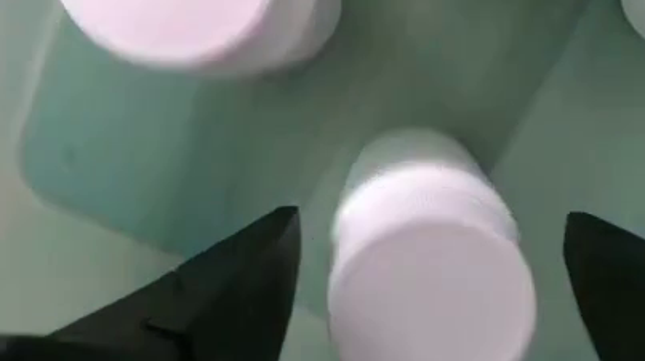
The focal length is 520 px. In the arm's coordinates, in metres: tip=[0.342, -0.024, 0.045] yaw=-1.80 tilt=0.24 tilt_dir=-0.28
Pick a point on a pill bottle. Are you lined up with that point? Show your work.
Pill bottle: at (426, 275)
Spot straight below the gripper: (441, 238)
Gap right in the image ~ -0.005 m
Gap up in the image ~ 0.000 m
Image right, in the arm's axes = (cos(yaw), sin(yaw)) = (cos(-1.80), sin(-1.80)) = (-0.227, -0.974)
Image up, in the arm's axes = (-sin(yaw), cos(yaw)) = (0.974, -0.227)
Move = gap right * image right + gap up * image up = -0.005 * (-0.227, -0.974) + 0.000 * (0.974, -0.227) = (0.001, 0.005) m
Goal = tip + move = (0.342, -0.024) + (0.001, 0.005) = (0.343, -0.019) m
Distance to move = sqrt(0.001**2 + 0.005**2) = 0.005 m
Lined up (within 0.02 m)? 0.005 < 0.02, so yes
